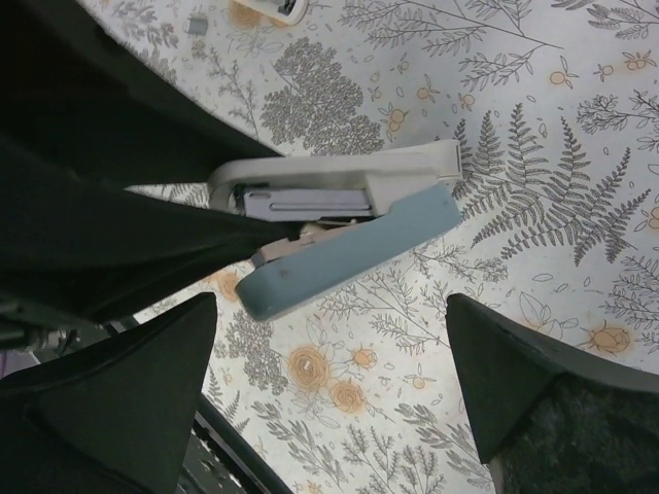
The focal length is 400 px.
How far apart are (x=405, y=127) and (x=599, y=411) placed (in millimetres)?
271

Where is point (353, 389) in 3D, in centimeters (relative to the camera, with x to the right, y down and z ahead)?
(1.7, 11.6, 33.7)

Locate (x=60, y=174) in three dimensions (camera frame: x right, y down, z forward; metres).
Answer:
(-0.054, -0.015, 0.079)

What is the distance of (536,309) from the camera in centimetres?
27.5

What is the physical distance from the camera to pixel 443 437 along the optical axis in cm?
30.8

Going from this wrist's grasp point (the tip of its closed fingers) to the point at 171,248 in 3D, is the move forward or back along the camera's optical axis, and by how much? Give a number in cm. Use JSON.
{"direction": "back", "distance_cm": 4.3}

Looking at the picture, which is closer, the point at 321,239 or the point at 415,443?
the point at 321,239

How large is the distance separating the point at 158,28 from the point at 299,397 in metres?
0.389

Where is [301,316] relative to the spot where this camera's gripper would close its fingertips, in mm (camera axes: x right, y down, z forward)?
(-27, 38, 205)

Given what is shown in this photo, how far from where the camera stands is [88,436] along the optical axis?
0.071m

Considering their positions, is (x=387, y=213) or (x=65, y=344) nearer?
(x=387, y=213)

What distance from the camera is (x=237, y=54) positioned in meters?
0.365

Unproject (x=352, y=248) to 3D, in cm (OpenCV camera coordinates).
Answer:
(0.7, -0.1, 15.1)

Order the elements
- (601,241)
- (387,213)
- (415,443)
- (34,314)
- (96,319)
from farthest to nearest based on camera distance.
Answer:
1. (415,443)
2. (601,241)
3. (387,213)
4. (96,319)
5. (34,314)

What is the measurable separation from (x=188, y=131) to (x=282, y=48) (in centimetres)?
26.0

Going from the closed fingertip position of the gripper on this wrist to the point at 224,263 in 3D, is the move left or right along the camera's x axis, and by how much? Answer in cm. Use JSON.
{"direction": "left", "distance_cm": 4.2}

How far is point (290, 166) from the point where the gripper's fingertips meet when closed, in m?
0.053

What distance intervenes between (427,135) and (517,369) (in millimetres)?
238

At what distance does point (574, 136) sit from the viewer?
0.850ft

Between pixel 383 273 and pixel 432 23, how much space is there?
0.189m

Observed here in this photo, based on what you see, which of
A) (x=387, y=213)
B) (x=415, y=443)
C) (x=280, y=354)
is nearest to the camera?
(x=387, y=213)

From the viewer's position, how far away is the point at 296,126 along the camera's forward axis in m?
0.344

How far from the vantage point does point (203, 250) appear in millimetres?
134

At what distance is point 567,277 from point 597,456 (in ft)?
0.760

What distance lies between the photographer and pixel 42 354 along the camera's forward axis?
50.6 centimetres

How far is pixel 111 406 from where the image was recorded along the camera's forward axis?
0.079 m

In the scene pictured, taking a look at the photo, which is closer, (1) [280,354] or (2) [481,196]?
(2) [481,196]
